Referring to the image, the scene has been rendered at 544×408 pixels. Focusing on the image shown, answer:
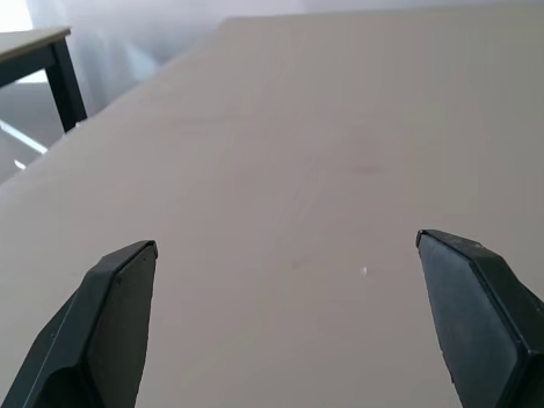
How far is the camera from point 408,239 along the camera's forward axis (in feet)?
0.94

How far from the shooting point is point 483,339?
8.7 centimetres

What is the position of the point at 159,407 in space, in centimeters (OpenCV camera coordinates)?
(-4.8, 8.6, 18.6)

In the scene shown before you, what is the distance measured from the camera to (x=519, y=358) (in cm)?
7.6

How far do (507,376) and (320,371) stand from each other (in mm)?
131

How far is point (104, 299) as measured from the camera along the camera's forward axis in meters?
0.09

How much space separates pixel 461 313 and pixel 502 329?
0.63 inches

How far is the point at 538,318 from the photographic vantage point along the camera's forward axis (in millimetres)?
80

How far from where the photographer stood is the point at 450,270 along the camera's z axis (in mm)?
103

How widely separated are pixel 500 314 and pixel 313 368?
0.433 feet

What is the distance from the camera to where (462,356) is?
94 mm

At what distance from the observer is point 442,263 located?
0.351 ft

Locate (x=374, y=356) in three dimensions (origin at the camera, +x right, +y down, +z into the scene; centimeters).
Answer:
(4.6, 7.0, 20.6)

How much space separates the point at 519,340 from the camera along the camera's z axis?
0.252 feet

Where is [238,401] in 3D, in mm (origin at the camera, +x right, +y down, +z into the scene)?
(-14, 84, 187)

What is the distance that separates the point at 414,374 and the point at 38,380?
0.546ft
